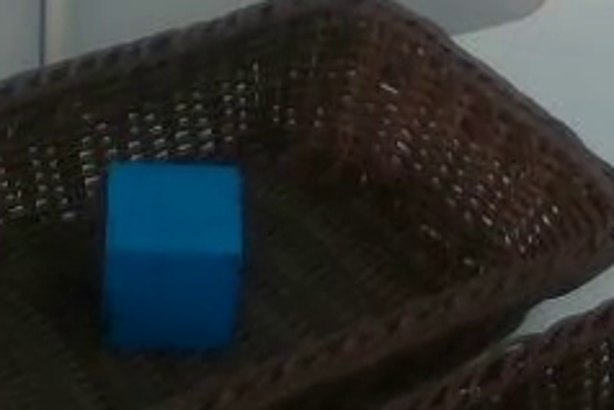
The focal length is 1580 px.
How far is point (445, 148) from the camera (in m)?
0.647
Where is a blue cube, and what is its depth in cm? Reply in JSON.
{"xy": [171, 212], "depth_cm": 57.0}
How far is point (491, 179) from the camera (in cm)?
63.2
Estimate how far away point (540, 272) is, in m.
0.560
